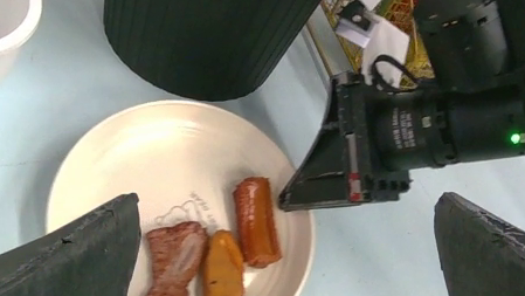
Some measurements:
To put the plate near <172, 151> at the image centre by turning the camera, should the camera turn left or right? left
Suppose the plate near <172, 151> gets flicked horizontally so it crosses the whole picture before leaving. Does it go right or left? right
